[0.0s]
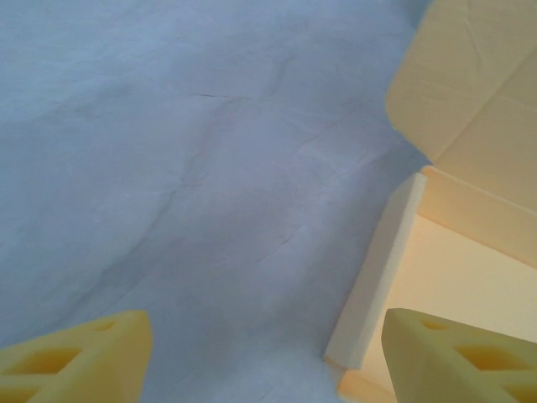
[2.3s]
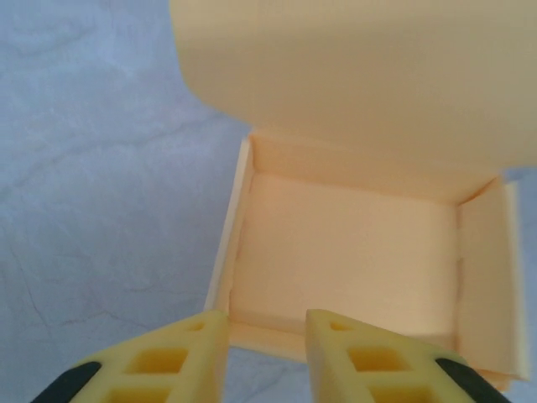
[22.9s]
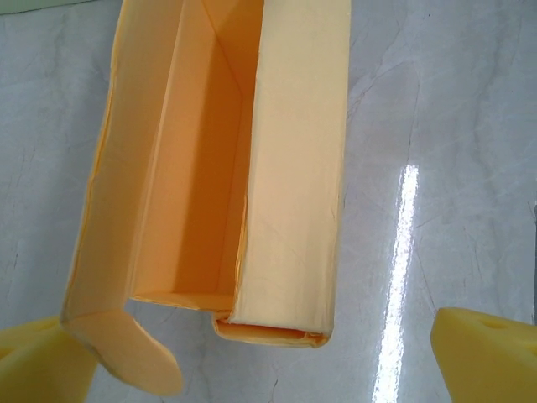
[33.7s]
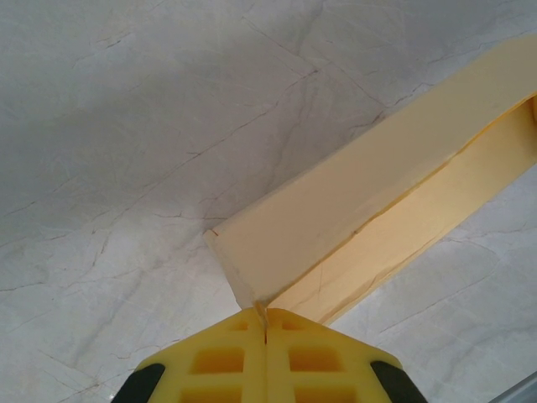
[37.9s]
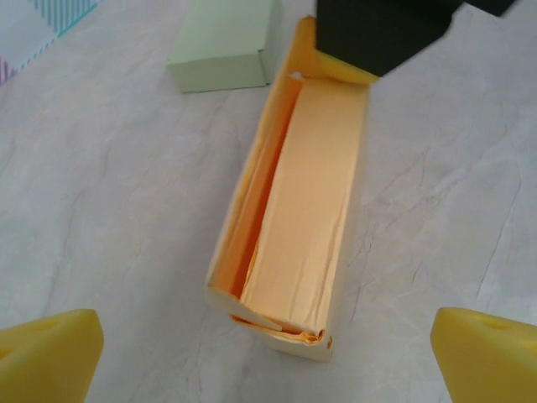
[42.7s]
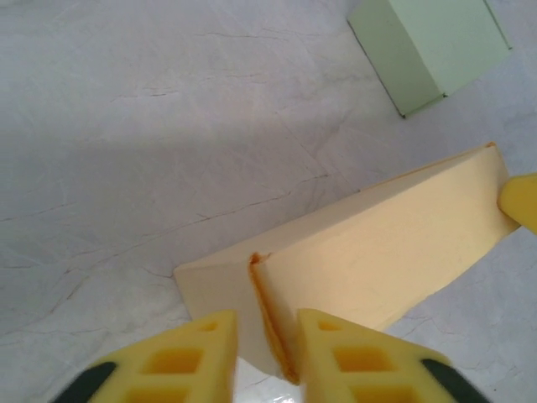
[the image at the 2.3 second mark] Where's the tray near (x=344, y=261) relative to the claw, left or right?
Right
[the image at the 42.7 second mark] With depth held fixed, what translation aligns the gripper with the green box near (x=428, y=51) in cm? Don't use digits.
Right: thirteen centimetres / up: seven centimetres
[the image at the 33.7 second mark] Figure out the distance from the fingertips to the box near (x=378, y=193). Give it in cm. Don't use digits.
Five centimetres
